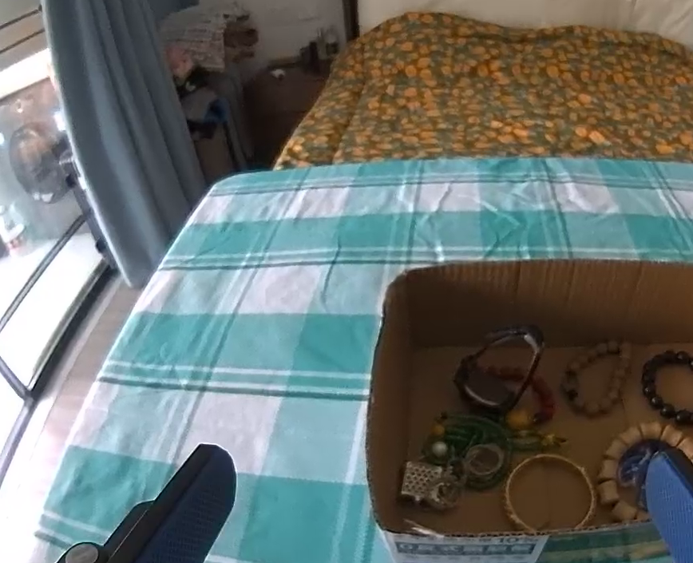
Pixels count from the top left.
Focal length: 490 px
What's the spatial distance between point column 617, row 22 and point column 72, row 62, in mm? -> Approximately 2213 mm
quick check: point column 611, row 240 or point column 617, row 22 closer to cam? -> Point column 611, row 240
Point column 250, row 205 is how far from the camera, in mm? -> Approximately 671 mm
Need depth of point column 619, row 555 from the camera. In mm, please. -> Approximately 232 mm
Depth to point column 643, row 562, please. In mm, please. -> Approximately 239 mm
